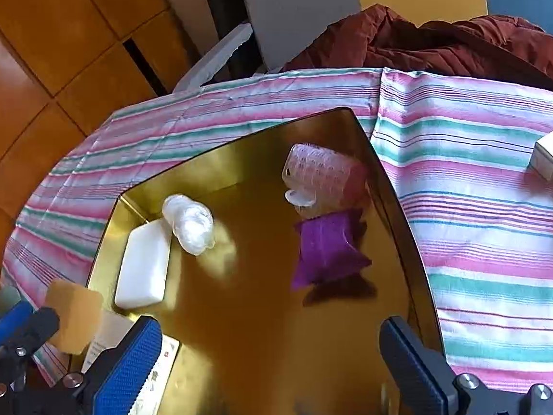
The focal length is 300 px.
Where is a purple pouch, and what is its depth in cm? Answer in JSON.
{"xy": [330, 257], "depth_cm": 19.8}
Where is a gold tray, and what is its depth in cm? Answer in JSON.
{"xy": [282, 396], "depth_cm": 18.4}
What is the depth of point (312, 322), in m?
0.208
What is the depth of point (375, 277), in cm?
20.6
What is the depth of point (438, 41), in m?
0.365
